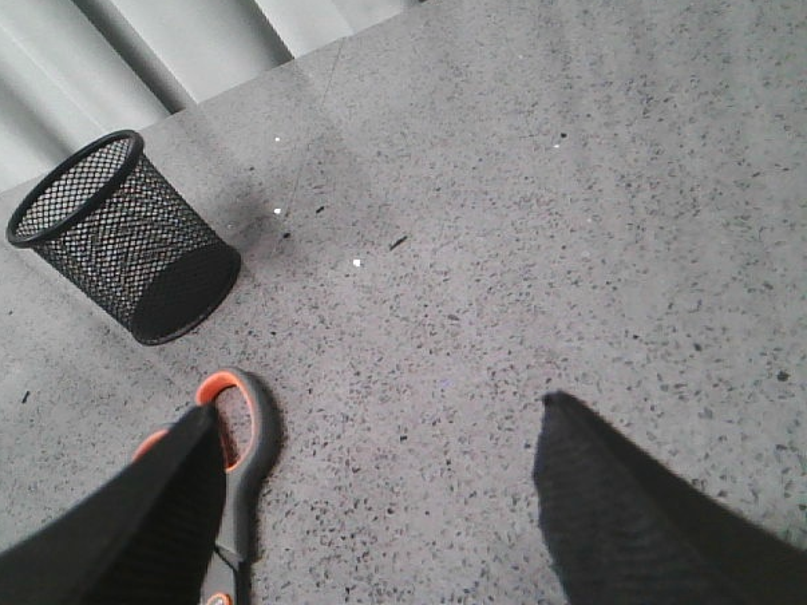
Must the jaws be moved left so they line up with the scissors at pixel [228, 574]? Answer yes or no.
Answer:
yes
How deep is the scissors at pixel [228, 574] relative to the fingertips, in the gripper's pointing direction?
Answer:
~9.6 cm
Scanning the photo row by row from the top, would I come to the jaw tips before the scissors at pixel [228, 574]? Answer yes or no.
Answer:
yes
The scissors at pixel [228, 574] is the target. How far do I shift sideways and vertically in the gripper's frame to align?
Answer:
5.8 cm to the left / 12.5 cm down
